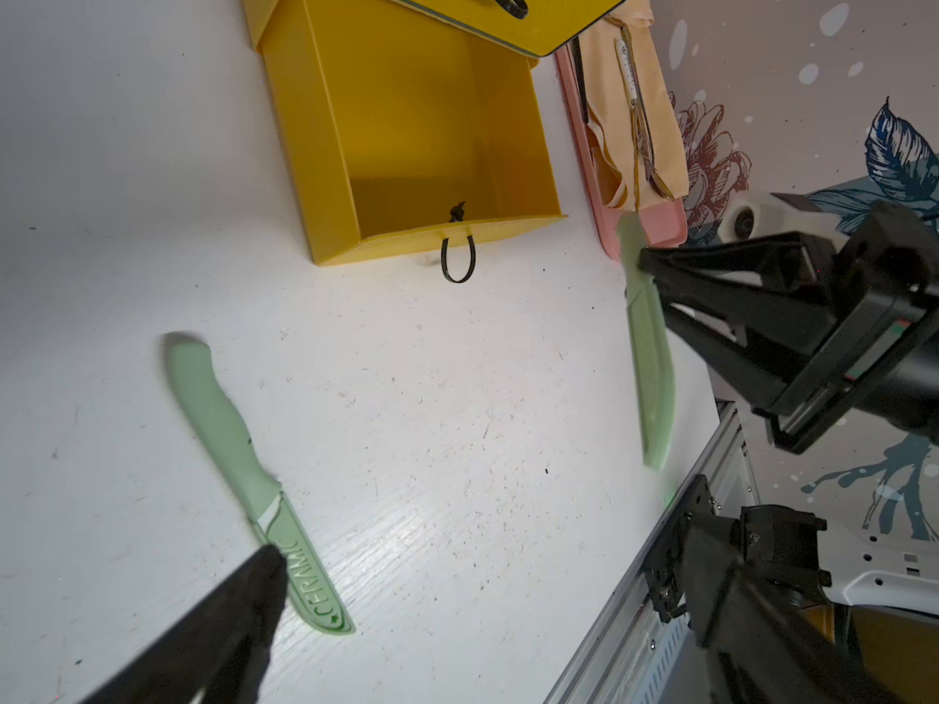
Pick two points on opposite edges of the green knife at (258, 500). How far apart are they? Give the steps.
Actual size ~ 16.7 cm
Endpoints: (171, 333), (328, 632)
Size in the image = sqrt((328 - 171)**2 + (632 - 333)**2) = 338 px
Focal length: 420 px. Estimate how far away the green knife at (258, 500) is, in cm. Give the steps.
Distance = focal length * actual size / size in the image = 420 * 16.7 / 338 = 20.8 cm
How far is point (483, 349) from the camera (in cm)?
34.1
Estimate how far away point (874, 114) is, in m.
0.560
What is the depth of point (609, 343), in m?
0.480
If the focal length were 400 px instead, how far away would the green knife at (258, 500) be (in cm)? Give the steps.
Distance = focal length * actual size / size in the image = 400 * 16.7 / 338 = 19.8 cm
